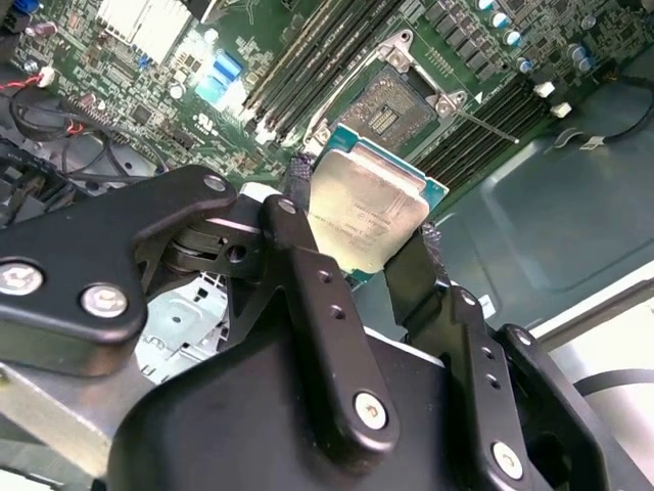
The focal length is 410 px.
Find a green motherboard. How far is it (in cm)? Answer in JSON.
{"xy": [232, 86], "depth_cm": 27.6}
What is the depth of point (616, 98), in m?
0.252
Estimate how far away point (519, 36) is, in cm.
24.7
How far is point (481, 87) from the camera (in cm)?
27.2
